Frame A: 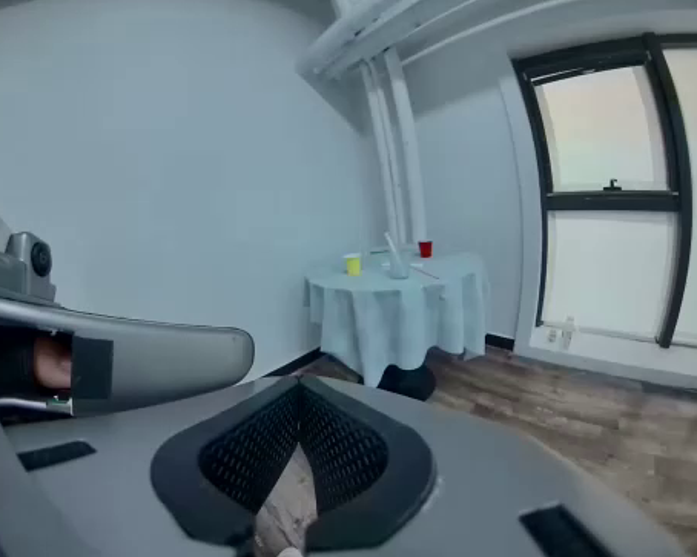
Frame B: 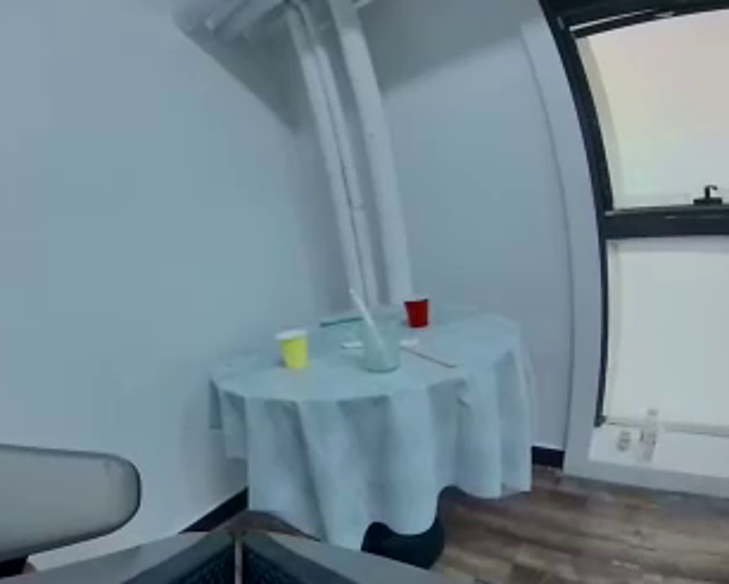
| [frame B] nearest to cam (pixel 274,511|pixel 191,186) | pixel 274,511 |
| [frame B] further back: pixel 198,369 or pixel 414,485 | pixel 198,369 |
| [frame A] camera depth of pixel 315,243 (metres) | 1.44 |
